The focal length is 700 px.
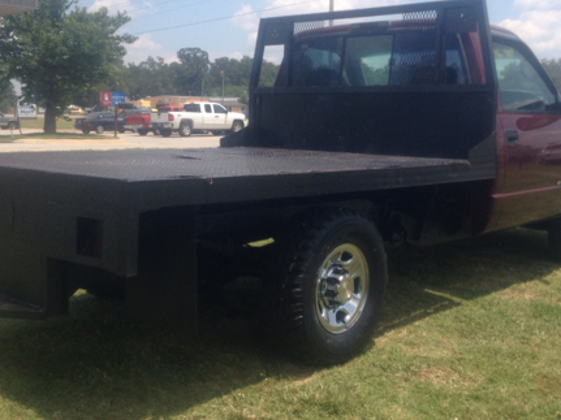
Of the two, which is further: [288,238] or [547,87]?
[547,87]

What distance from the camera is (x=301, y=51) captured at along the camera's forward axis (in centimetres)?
608

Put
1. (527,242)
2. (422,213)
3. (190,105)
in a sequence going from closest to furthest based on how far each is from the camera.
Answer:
1. (422,213)
2. (527,242)
3. (190,105)

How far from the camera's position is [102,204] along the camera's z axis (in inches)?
108

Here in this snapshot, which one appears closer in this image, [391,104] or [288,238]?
[288,238]

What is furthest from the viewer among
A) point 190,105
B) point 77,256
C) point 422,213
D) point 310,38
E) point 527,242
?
point 190,105

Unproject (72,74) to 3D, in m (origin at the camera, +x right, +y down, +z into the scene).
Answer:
(-9.65, -6.26, 31.69)

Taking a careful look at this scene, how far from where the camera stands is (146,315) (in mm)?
3317

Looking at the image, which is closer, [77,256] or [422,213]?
[77,256]

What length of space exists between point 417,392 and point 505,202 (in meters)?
2.11

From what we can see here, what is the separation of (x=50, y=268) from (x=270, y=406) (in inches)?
48.5

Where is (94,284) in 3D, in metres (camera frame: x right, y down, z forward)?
(-0.94, 0.38, 3.53)

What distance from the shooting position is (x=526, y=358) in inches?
164

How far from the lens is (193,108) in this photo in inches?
1460

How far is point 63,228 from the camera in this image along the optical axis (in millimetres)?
2952

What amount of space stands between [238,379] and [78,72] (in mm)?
30362

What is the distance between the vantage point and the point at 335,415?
334 cm

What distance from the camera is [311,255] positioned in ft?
12.1

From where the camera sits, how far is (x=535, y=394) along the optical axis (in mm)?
3668

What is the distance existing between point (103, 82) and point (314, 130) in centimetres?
2907

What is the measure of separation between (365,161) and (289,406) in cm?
159

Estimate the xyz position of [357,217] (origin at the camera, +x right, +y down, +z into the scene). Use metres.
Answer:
(0.43, 0.04, 4.00)

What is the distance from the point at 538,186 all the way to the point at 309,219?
8.65 ft
